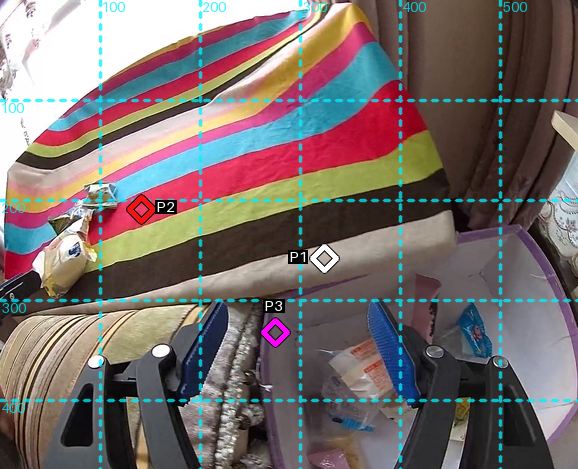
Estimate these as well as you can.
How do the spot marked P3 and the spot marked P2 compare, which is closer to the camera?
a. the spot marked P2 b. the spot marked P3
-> b
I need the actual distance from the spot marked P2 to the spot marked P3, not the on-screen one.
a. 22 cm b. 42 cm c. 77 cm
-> a
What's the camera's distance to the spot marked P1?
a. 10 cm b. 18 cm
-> b
